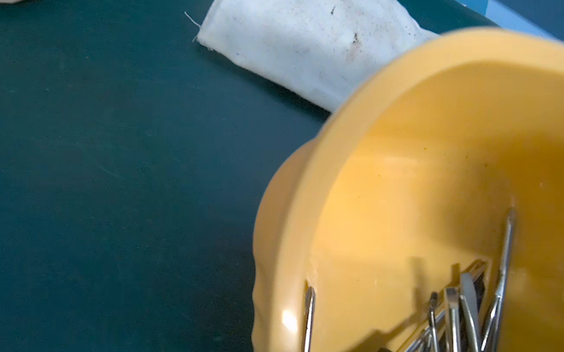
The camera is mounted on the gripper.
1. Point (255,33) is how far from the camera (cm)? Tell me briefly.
Roughly 20.4 cm from the viewpoint.
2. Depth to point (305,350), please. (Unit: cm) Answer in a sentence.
It's 11.4 cm away.
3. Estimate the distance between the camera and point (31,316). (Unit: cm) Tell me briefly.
Estimated at 12.3 cm.
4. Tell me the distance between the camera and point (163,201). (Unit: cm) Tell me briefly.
Around 15.9 cm.
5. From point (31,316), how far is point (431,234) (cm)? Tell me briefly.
Just about 18.7 cm.
